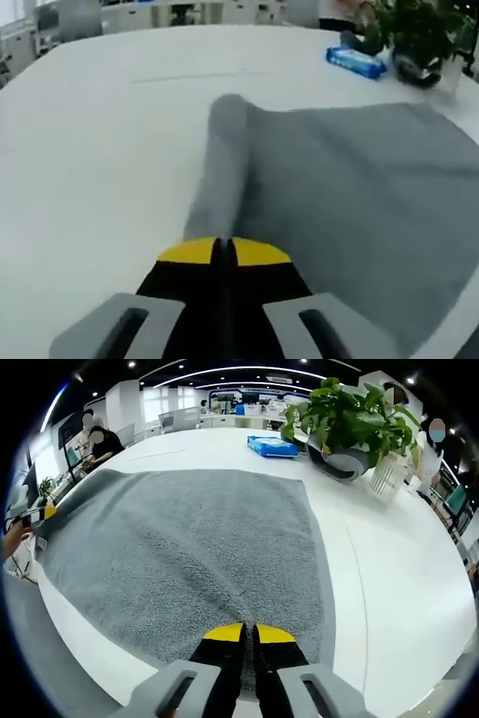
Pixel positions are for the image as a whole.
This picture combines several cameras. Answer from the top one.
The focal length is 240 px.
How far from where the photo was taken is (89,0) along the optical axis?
141.1cm

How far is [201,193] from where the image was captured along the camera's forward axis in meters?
0.222

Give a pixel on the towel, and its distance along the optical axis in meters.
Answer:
(356,203), 0.225 meters

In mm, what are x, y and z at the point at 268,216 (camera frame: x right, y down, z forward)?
(26, 33, 207)

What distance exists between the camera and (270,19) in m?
2.499

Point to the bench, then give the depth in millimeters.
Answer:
[75,159], 242 millimeters

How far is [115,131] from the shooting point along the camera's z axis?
0.287 m

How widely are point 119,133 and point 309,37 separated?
854 millimetres

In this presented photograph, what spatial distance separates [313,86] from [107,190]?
1.340ft

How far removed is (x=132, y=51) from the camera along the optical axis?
0.562m

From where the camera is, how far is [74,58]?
0.533 metres

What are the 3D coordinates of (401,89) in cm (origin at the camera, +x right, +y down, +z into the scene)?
(43.8, -21.3, 49.3)

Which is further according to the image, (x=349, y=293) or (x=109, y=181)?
(x=109, y=181)

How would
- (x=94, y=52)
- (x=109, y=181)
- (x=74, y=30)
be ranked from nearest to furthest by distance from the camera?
(x=109, y=181) < (x=94, y=52) < (x=74, y=30)

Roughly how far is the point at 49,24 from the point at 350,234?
8.789ft

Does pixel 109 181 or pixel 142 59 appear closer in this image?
pixel 109 181

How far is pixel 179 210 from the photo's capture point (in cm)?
21.1

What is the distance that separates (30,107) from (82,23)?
1.964 meters

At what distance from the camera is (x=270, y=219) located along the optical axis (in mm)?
205
